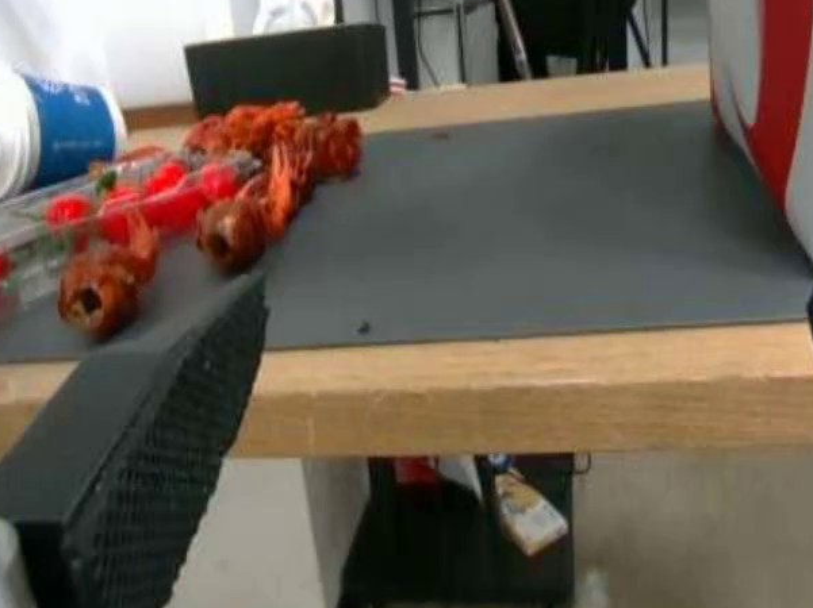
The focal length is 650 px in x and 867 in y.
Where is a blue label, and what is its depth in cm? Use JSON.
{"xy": [75, 119], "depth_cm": 62.0}
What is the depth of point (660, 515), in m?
1.407
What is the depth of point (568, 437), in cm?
24.1
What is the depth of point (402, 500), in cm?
144.2
